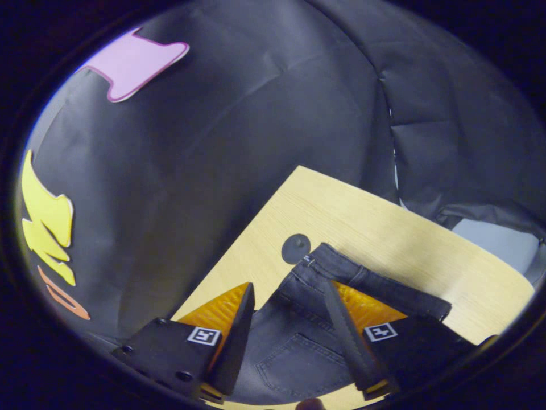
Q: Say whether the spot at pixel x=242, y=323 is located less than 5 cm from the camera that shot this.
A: no
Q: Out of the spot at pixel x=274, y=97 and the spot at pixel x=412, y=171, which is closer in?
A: The spot at pixel x=274, y=97 is in front.
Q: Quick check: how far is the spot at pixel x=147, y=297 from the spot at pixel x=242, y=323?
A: About 45.9 cm, straight-line.
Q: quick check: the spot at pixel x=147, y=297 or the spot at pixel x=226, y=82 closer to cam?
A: The spot at pixel x=226, y=82.
